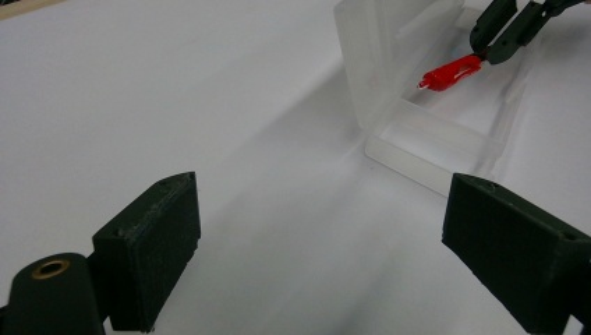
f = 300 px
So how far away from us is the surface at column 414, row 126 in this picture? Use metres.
Maybe 0.218 m.
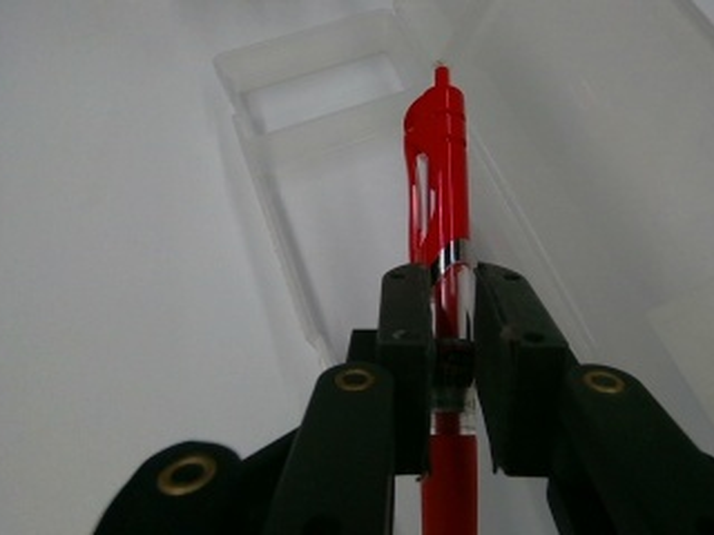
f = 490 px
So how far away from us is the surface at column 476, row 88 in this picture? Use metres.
Maybe 0.196 m.
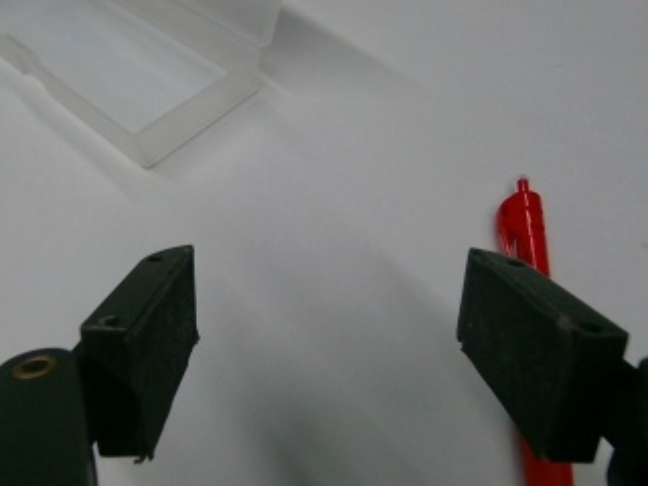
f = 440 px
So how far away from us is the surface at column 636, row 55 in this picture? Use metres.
Maybe 0.243 m.
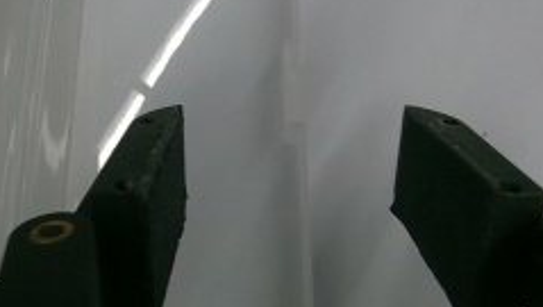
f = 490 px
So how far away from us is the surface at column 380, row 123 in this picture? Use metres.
Maybe 0.144 m.
